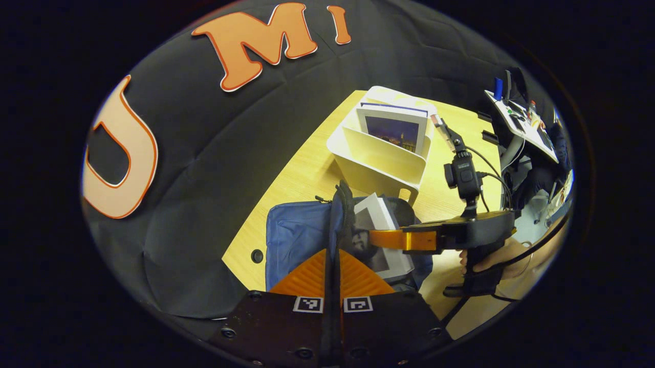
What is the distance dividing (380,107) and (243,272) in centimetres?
69.8

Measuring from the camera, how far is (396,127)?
0.332m

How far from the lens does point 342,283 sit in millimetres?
90

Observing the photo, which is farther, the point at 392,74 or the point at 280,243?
the point at 392,74

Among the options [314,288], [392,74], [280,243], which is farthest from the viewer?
[392,74]

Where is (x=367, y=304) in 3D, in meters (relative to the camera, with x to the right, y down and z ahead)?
(0.020, 0.067, 0.060)

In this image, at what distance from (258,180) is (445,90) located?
1436 millimetres

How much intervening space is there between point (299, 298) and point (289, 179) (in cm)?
55.8

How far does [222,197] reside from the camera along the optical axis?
411 millimetres

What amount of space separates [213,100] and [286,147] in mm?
356

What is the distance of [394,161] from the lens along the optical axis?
0.416 m

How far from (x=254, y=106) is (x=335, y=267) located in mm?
445

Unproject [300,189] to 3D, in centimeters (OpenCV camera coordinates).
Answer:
(-9.1, 1.1, 56.5)

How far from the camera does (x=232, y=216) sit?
18.85 inches

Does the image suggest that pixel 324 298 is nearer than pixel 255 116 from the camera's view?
Yes

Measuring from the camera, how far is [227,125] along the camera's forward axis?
318 millimetres

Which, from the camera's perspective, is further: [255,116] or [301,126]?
[301,126]

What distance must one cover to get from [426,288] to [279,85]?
2.501ft

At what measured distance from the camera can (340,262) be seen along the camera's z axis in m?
0.118

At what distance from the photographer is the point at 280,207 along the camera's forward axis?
0.421 m

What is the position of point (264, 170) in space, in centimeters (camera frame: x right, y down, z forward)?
(-21.6, -6.6, 53.9)

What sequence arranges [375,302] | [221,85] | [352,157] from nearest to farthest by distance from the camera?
[375,302]
[221,85]
[352,157]

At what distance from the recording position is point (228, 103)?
0.925 feet
